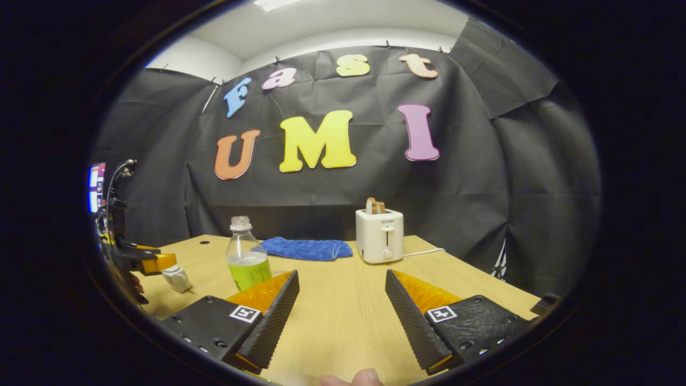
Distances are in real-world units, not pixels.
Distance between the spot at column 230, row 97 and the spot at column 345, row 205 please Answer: Approx. 127.8 cm.
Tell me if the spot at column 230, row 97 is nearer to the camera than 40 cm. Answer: No.
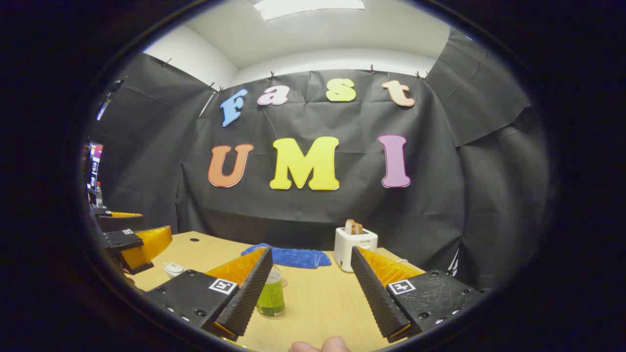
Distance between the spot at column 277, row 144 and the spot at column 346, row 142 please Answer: Approx. 38.2 cm.
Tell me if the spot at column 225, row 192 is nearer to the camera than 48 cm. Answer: No.
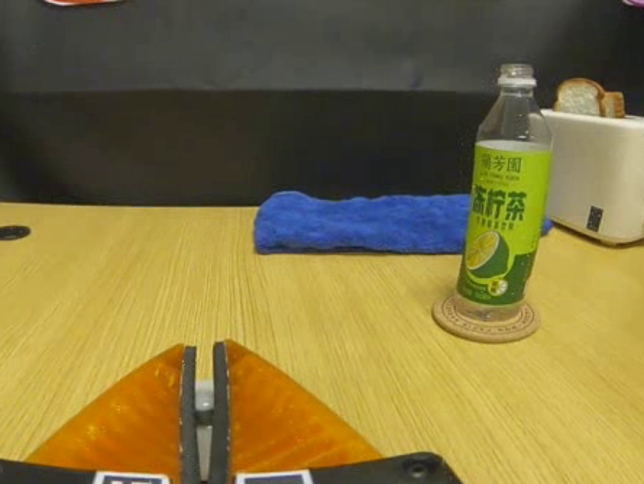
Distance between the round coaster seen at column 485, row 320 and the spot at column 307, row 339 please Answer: Approx. 13.2 cm.
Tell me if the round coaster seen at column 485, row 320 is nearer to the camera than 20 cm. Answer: No.
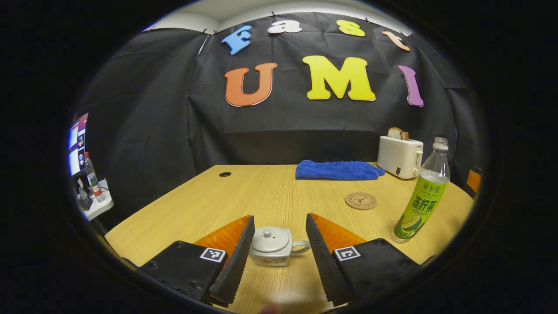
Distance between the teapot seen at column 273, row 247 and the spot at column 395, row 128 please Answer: Approx. 58.7 cm.
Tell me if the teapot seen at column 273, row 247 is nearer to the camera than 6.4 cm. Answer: No.
